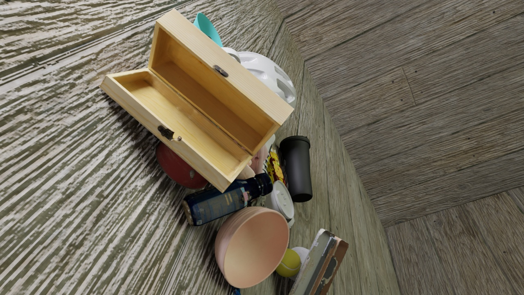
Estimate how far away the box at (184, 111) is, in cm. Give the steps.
Opposite edges: (156, 20), (280, 126)
Real span across the line of sight ≈ 26.9 cm
Span in the image = sqrt((280 - 156)^2 + (126 - 20)^2) = 163 px
Focal length ≈ 380 px
Depth = focal length * real span / span in the image = 380 * 26.9 / 163 = 62.7 cm
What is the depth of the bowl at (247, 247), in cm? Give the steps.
Opposite edges: (250, 206), (250, 287)
Real span across the line of sight ≈ 14.9 cm
Span in the image = 287 - 206 = 81 px
Depth = focal length * real span / span in the image = 380 * 14.9 / 81 = 69.9 cm
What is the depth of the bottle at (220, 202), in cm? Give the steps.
Opposite edges: (184, 213), (272, 183)
Real span across the line of sight ≈ 16.2 cm
Span in the image = sqrt((272 - 184)^2 + (213 - 183)^2) = 93 px
Depth = focal length * real span / span in the image = 380 * 16.2 / 93 = 66.2 cm
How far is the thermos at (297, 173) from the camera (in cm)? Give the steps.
Opposite edges: (294, 135), (296, 202)
Real span across the line of sight ≈ 22.4 cm
Span in the image = sqrt((296 - 294)^2 + (202 - 135)^2) = 67 px
Depth = focal length * real span / span in the image = 380 * 22.4 / 67 = 127.0 cm
